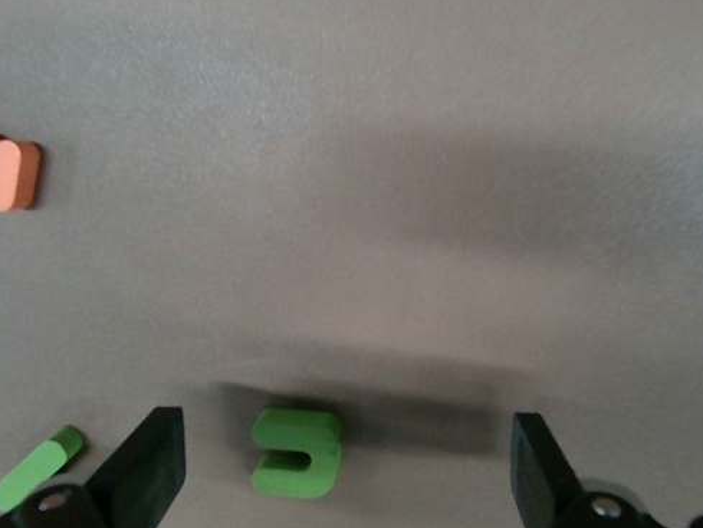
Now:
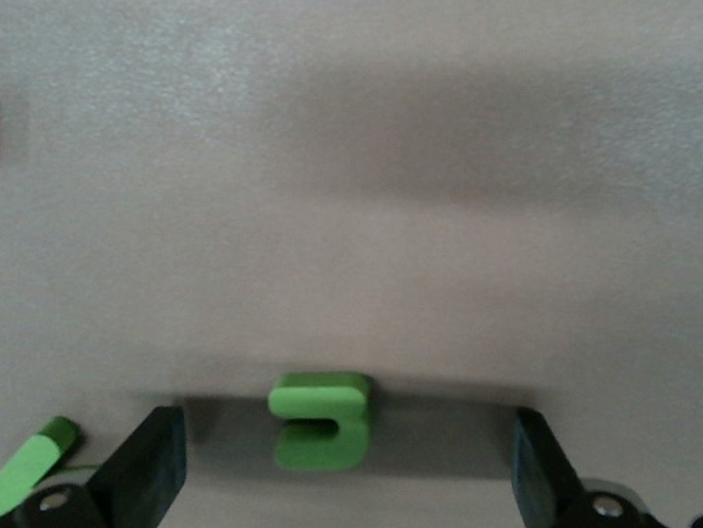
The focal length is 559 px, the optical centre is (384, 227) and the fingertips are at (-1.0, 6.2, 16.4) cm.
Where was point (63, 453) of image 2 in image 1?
[70, 459]
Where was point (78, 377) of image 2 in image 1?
[90, 392]
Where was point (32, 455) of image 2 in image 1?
[42, 457]
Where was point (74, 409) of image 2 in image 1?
[83, 420]
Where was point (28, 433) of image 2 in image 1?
[40, 438]
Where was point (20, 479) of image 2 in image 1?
[30, 478]
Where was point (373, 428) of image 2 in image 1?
[342, 464]
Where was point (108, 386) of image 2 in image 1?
[116, 401]
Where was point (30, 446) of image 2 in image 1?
[42, 450]
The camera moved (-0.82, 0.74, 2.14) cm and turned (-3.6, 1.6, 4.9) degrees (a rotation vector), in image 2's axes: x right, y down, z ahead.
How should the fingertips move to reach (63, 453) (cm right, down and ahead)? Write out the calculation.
Same point in image 1: (70, 459)
Lens distortion: small
Without the rotation = (70, 459) rotated by (3.6, -1.6, -4.9) degrees = (77, 448)
Disparity in x = 77 − 63 = 14 px
Pixels from centre = 77 − 384 = -307 px
Depth = (focal length × move right − pixels from centre × move ahead) / disparity = (559 × (-0.82) − (-307) × 2.14) / 14 = (-458.38 − (-656.98)) / 14 = 198.6 / 14 = 14.2 cm
Right of the camera = (x − centre x) × depth / focal length = (63 − 384) × 14.2 / 559 = -8.2 cm
Down from the camera = (y − centre y) × depth / focal length = (453 − 227) × 14.2 / 559 = 5.7 cm
Offset = (right, down, depth) − fingertips = (-8.2, 5.7, 14.2) − (-1.0, 6.2, 16.4) = (-7.2, -0.5, -2.2) cm
Is that point where the fingertips would close? no
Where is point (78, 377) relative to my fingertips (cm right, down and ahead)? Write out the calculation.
Same point in image 1: (90, 392)
Lens distortion: small
Without the rotation = (90, 392) rotated by (3.6, -1.6, -4.9) degrees = (89, 382)
Disparity in x = 89 − 78 = 11 px
Pixels from centre = 89 − 384 = -295 px
Depth = (focal length × move right − pixels from centre × move ahead) / disparity = (559 × (-0.82) − (-295) × 2.14) / 11 = (-458.38 − (-631.3)) / 11 = 172.92 / 11 = 15.7 cm
Right of the camera = (x − centre x) × depth / focal length = (78 − 384) × 15.7 / 559 = -8.6 cm
Down from the camera = (y − centre y) × depth / focal length = (377 − 227) × 15.7 / 559 = 4.2 cm
Offset = (right, down, depth) − fingertips = (-8.6, 4.2, 15.7) − (-1.0, 6.2, 16.4) = (-7.6, -2.0, -0.7) cm
Is that point where the fingertips would close? no
